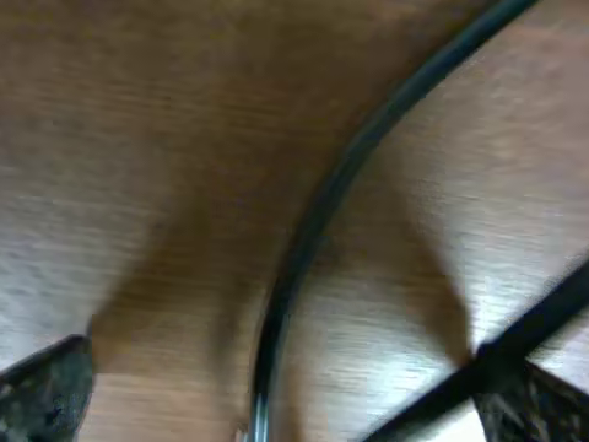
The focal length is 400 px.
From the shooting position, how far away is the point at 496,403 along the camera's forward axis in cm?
8.6

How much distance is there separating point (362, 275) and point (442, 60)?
0.05 m

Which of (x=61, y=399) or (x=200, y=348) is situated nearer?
(x=61, y=399)

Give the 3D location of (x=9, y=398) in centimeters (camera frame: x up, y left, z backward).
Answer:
(-3.0, 4.9, -6.6)

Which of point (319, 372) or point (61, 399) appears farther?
point (319, 372)

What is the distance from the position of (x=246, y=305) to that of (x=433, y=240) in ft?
0.16

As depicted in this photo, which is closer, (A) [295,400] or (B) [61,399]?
(B) [61,399]

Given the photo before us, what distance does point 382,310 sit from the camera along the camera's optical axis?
0.10m

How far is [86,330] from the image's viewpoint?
0.325 feet

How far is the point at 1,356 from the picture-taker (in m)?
0.10

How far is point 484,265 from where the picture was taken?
0.325ft

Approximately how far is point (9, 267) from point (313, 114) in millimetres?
81

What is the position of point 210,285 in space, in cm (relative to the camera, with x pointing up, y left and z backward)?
(-1.6, 2.1, -9.7)

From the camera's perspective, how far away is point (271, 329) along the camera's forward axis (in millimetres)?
101

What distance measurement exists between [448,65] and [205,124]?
54 millimetres

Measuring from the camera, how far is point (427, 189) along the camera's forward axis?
0.306ft

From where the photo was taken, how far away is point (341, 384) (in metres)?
0.11
